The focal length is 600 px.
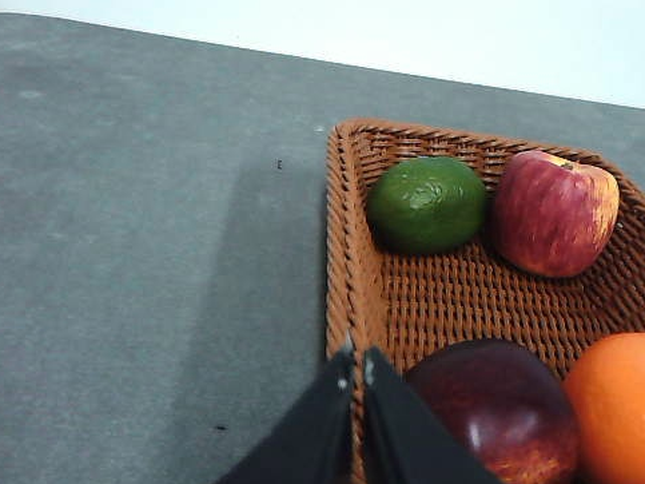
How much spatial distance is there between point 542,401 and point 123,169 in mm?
332

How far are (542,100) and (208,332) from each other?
559 millimetres

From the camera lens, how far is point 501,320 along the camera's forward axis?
1.079 ft

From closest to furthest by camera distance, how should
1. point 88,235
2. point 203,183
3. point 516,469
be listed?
point 516,469, point 88,235, point 203,183

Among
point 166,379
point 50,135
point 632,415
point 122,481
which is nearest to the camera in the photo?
point 632,415

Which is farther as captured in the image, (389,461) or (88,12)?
(88,12)

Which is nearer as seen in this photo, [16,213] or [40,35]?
[16,213]

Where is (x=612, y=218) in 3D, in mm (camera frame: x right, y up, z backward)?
(165, 13, -337)

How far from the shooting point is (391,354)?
29.5cm

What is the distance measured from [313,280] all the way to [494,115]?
1.250ft

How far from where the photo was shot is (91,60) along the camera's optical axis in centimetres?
60.5

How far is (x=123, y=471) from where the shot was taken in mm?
241

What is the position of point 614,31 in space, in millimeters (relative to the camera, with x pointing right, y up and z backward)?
(342, 246, -684)

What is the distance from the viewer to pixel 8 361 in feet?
0.914

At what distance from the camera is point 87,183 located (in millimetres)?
412

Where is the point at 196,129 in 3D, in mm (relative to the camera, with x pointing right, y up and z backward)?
(-104, 94, -509)

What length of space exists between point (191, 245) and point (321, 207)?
100mm

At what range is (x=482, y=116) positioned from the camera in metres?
0.633

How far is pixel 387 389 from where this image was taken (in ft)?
0.348

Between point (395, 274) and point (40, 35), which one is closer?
point (395, 274)

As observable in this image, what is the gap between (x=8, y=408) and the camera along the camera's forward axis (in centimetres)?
25.8

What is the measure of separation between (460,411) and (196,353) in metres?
0.145

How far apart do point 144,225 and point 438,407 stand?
0.793 ft
